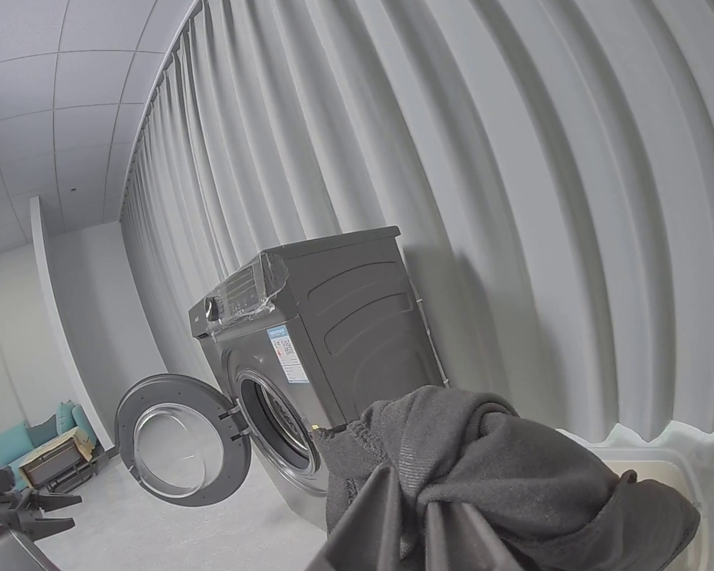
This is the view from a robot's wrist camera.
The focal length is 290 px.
Operator: What's the camera depth reading for the surface at 611,84 (inches)?
Robot: 17.7
Operator: What's the camera depth reading for the surface at 286,188 (inches)?
Robot: 50.1
Operator: What's the camera depth reading for the surface at 175,267 (inches)?
Robot: 94.5
Operator: What's the camera depth reading for the surface at 421,239 (inches)?
Robot: 34.9
